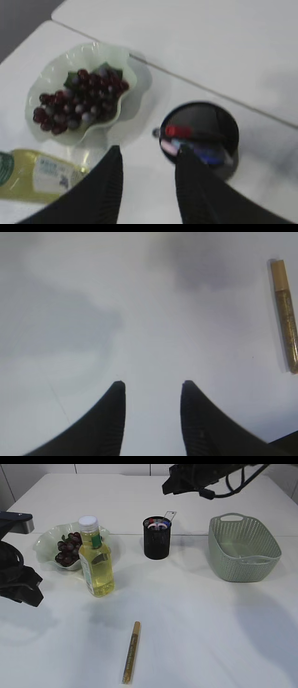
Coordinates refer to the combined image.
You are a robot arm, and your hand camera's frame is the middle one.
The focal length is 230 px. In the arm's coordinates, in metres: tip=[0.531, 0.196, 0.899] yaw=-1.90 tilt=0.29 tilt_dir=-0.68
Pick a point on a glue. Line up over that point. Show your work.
Glue: at (285, 316)
Where the gripper would land: (139, 353)
Error right in the image ~ 0.160 m
Error up in the image ~ 0.042 m
Image right, in the arm's axes = (cos(yaw), sin(yaw)) = (cos(-1.90), sin(-1.90)) = (-0.323, -0.946)
Image up, in the arm's axes = (-sin(yaw), cos(yaw)) = (0.946, -0.323)
Move = error right * image right + error up * image up = 0.160 * (-0.323, -0.946) + 0.042 * (0.946, -0.323) = (-0.012, -0.165) m
New position = tip + move = (0.531, 0.196) + (-0.012, -0.165) = (0.519, 0.031) m
Distance to move = sqrt((-0.012)**2 + (-0.165)**2) = 0.165 m
Lined up before moving (within 0.02 m)? 0.165 >= 0.02, so no
